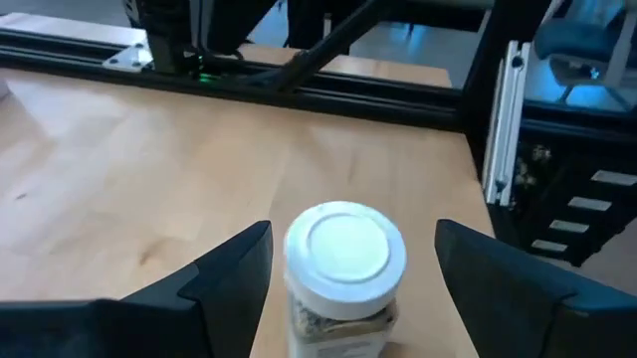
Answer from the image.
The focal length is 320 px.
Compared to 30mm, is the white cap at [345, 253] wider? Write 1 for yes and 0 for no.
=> 1
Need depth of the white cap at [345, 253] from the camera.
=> Around 116mm
